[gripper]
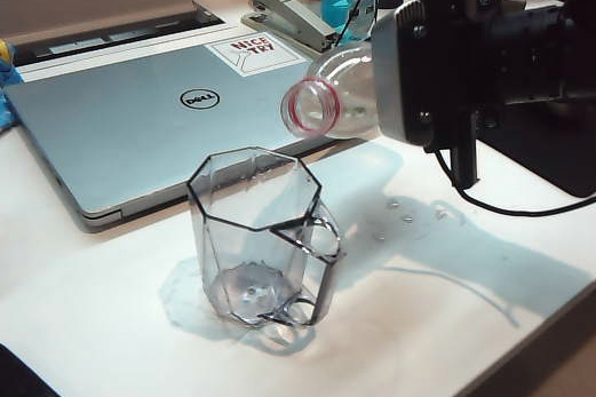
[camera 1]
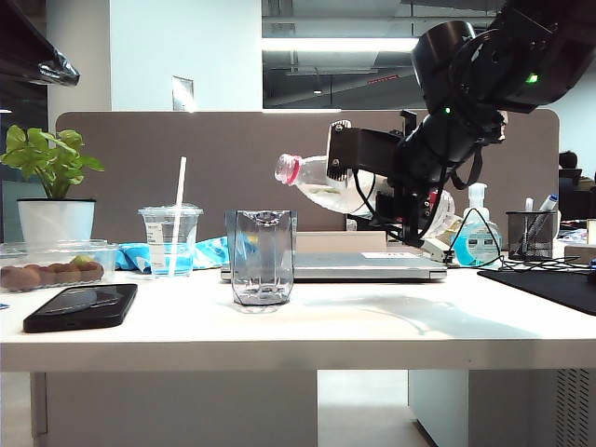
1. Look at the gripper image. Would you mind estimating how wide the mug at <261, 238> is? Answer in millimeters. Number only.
87
